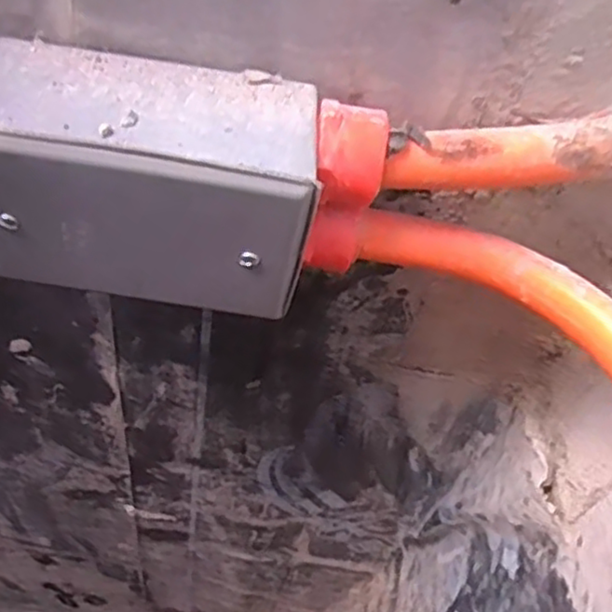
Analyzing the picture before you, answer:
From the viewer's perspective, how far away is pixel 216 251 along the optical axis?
0.235 metres

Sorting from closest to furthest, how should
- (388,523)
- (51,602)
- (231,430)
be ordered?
1. (231,430)
2. (388,523)
3. (51,602)

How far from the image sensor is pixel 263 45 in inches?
9.20

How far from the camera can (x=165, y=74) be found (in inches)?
9.03

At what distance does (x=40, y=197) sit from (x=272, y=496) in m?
0.373

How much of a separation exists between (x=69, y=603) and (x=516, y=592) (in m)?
0.658

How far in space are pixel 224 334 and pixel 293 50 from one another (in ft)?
0.570

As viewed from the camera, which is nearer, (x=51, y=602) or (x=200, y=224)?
(x=200, y=224)

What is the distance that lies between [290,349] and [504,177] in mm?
167

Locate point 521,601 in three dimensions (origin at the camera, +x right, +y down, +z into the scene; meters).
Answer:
(0.111, 0.154, 0.372)

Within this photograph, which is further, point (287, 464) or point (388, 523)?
point (388, 523)

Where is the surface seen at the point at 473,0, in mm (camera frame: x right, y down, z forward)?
(51, -95, 222)

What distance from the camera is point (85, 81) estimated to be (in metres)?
0.221

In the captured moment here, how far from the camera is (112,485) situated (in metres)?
0.543

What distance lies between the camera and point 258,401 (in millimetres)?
421

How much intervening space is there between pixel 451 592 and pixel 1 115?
0.412 meters

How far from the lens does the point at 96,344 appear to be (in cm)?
38.6

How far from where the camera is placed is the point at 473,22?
0.746 feet

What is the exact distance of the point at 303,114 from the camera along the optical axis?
0.750ft

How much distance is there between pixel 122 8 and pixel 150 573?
2.077 feet

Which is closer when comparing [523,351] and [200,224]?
[200,224]

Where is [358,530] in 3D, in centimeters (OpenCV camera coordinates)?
(4.2, 18.6, 57.9)

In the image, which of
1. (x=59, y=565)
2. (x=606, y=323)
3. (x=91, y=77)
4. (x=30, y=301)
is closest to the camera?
(x=91, y=77)
